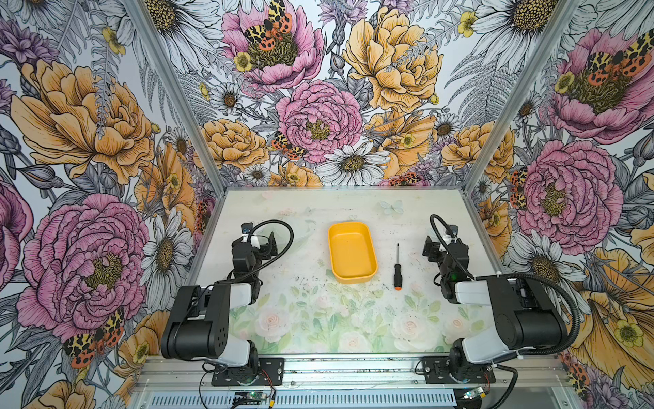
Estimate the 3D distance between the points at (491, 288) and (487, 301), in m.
0.076
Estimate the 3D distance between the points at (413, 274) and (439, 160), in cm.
54.0
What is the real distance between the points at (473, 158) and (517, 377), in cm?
83.6
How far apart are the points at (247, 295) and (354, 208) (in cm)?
63.1
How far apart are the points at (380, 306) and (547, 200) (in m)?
0.629
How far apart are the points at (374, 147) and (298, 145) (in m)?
0.324
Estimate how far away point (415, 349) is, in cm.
79.8
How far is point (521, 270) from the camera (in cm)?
93.4
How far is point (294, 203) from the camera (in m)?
1.193
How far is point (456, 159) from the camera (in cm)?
115.6
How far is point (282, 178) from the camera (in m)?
1.240
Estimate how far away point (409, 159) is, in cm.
115.9
